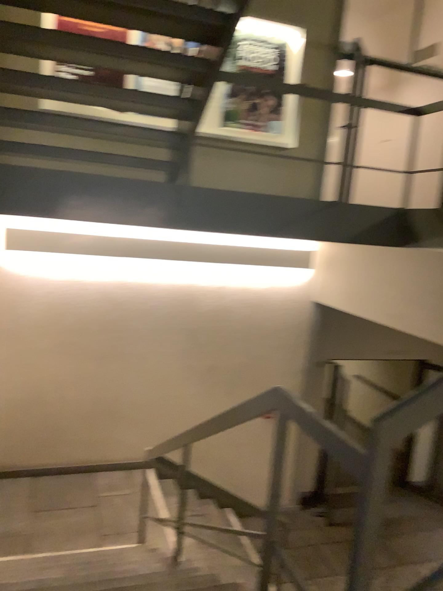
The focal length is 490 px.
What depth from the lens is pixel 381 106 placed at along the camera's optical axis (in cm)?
423

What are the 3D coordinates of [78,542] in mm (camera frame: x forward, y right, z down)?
(4449, -1286, 2291)

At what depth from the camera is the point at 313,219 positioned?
4270 millimetres

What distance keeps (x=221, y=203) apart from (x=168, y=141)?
709 millimetres

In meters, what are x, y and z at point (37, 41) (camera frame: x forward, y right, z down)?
(2.71, -1.01, -1.36)

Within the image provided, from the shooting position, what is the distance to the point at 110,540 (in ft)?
14.8

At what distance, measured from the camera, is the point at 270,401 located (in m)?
2.02

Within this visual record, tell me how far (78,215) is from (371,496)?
308cm

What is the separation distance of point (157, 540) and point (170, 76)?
3.77 m

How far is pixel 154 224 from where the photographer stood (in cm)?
392

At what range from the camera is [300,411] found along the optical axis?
1.80 m

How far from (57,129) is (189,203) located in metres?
1.11

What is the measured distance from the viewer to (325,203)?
4.33 m

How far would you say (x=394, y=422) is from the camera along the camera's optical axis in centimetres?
119

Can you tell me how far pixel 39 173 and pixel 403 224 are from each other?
3170 mm

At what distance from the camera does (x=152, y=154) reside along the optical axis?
3.65m

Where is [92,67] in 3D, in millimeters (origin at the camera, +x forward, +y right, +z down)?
(2877, -750, -1298)

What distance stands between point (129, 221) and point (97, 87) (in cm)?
109
